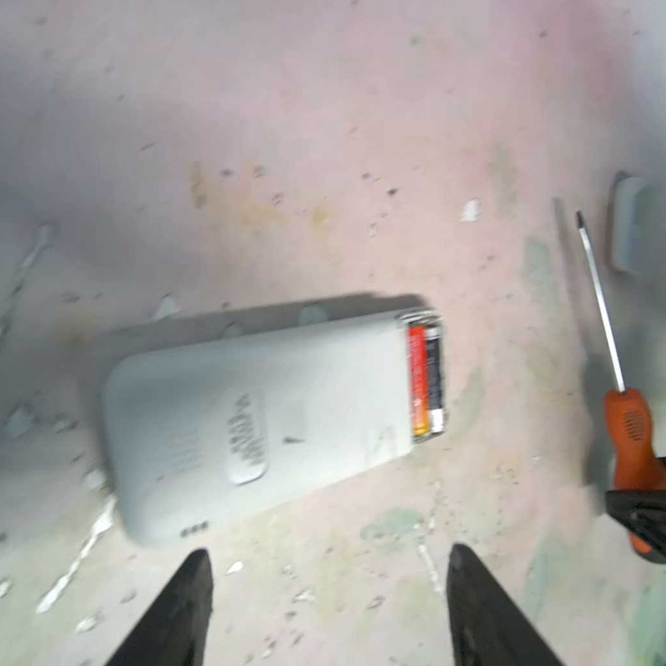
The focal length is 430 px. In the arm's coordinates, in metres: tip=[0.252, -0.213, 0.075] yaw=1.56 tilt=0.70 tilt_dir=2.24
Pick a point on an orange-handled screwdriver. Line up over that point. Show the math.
Orange-handled screwdriver: at (641, 474)
Spot straight below the gripper: (232, 480)
Gap right in the image ≈ 0.225 m
Gap up in the image ≈ -0.038 m
Image right, in the arm's axes = (cos(yaw), sin(yaw)) = (cos(1.56), sin(1.56)) = (0.011, 1.000)
Image up, in the arm's axes = (-sin(yaw), cos(yaw)) = (-1.000, 0.011)
Move = gap right × image right + gap up × image up = 0.225 × (0.011, 1.000) + (-0.038) × (-1.000, 0.011) = (0.040, 0.225) m
Target = tip + move = (0.252, -0.213) + (0.040, 0.225) = (0.292, 0.012) m
Distance to move = √(0.040² + 0.225²) = 0.229 m
Lined up already (within 0.02 m)? 0.229 ≥ 0.02, so no
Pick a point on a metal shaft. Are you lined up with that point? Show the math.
Metal shaft: at (620, 385)
Spot straight below the gripper: (232, 480)
Gap right in the image ≈ 0.248 m
Gap up in the image ≈ 0.003 m
Image right, in the arm's axes = (cos(yaw), sin(yaw)) = (cos(1.56), sin(1.56)) = (0.011, 1.000)
Image up, in the arm's axes = (-sin(yaw), cos(yaw)) = (-1.000, 0.011)
Move = gap right × image right + gap up × image up = 0.248 × (0.011, 1.000) + 0.003 × (-1.000, 0.011) = (0.000, 0.248) m
Target = tip + move = (0.252, -0.213) + (0.000, 0.248) = (0.252, 0.035) m
Distance to move = √(0.000² + 0.248²) = 0.248 m
Lined up (within 0.02 m)? 0.248 ≥ 0.02, so no
